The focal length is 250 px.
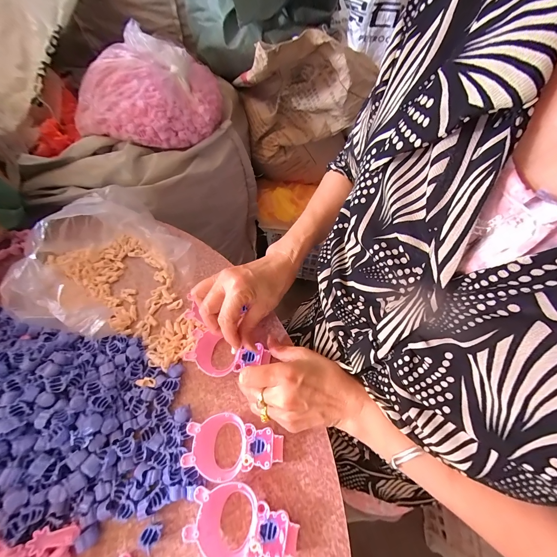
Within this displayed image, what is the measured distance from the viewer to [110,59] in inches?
21.76

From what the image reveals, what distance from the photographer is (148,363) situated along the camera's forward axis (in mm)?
323

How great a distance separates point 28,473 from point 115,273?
0.849 ft

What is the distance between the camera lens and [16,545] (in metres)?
0.23

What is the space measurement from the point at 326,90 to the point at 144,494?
0.77m

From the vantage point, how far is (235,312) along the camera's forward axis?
268mm

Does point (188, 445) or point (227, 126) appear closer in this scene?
point (188, 445)

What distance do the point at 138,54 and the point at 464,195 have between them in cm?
70.5

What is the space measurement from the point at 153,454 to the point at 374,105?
41.5cm

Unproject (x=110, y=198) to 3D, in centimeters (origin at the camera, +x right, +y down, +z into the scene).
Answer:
(-26.0, -12.5, 39.5)

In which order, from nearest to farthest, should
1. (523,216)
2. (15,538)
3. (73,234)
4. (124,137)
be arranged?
(523,216) < (15,538) < (73,234) < (124,137)

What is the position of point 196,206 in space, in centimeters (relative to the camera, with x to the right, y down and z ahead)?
(-18.5, -16.2, 57.2)

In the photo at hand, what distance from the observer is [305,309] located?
46.1cm

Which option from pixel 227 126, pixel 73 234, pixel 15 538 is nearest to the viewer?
pixel 15 538

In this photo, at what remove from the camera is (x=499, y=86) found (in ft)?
0.38

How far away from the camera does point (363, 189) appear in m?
0.22

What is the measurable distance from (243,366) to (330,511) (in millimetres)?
172

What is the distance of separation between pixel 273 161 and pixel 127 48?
1.297 feet

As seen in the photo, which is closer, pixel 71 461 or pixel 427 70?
pixel 427 70

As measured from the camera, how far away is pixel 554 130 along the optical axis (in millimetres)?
114

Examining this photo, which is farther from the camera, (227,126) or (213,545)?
(227,126)

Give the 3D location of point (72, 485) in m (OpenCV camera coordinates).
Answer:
(-0.206, 0.207, 0.255)

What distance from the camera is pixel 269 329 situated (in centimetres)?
36.0
